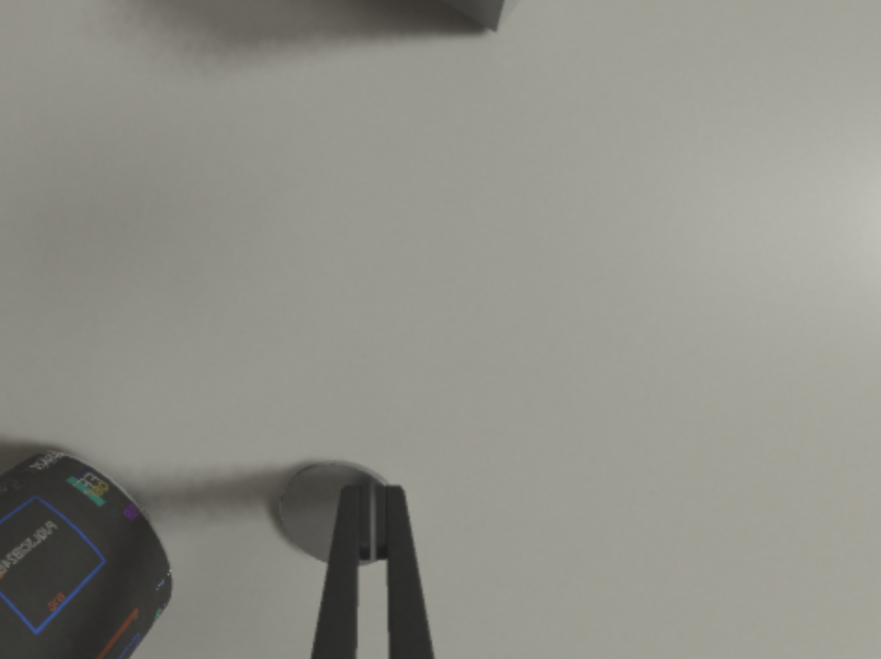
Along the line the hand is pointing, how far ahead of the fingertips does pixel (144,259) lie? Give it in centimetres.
Approx. 2.4 cm.
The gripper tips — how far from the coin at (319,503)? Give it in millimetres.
Around 13 mm, I'd say.
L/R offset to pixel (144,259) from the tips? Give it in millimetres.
Something like 46 mm left.
